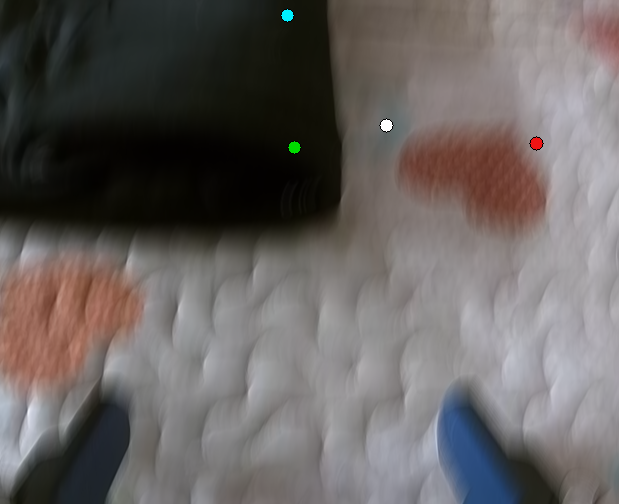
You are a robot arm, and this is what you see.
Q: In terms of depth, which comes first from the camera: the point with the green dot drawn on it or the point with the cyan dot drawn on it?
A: the point with the green dot drawn on it
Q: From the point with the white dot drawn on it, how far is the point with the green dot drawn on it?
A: approximately 7.9 cm
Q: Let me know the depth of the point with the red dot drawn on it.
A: approximately 20.5 cm
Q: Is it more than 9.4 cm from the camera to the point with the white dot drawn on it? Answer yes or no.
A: yes
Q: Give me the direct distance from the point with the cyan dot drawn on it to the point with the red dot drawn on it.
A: approximately 12.4 cm
